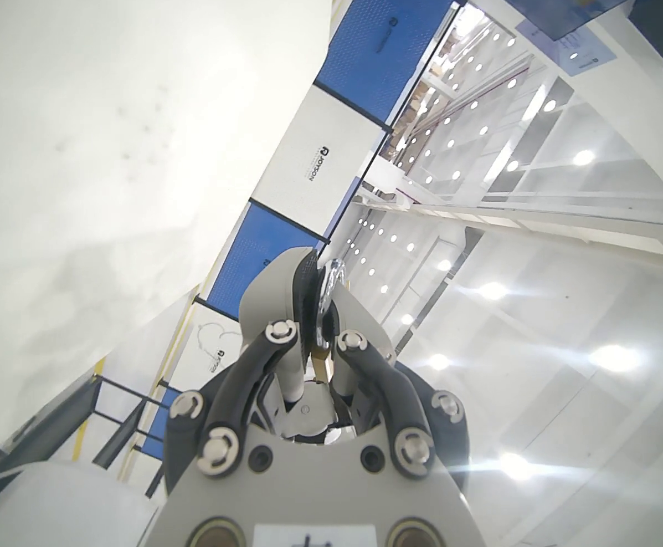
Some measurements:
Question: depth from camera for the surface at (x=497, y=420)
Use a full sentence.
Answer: The surface at (x=497, y=420) appears at a camera distance of 624.5 cm.

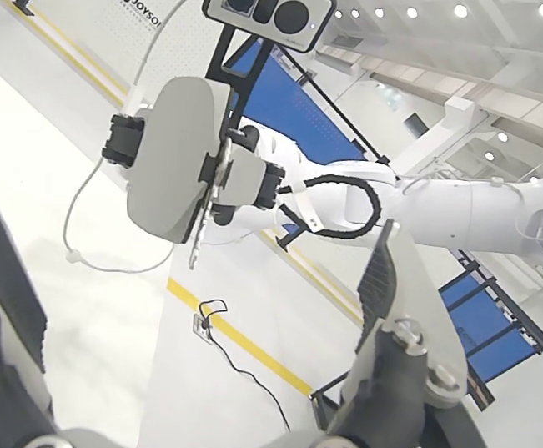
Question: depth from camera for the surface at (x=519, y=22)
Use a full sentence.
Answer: The surface at (x=519, y=22) appears at a camera distance of 562.2 cm.

